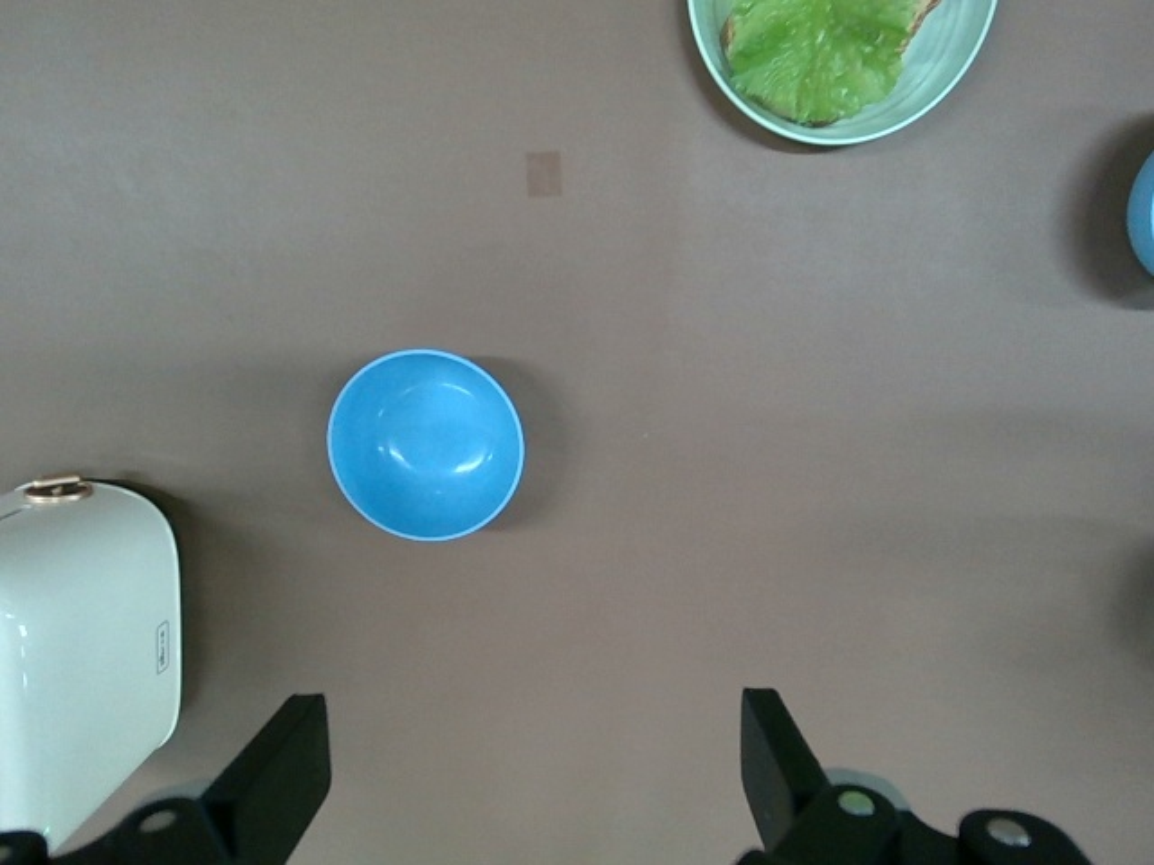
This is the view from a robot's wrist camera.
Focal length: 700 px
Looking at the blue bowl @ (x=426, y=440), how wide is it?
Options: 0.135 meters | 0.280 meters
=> 0.135 meters
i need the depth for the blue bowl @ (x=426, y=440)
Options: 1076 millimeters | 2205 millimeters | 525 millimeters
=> 525 millimeters
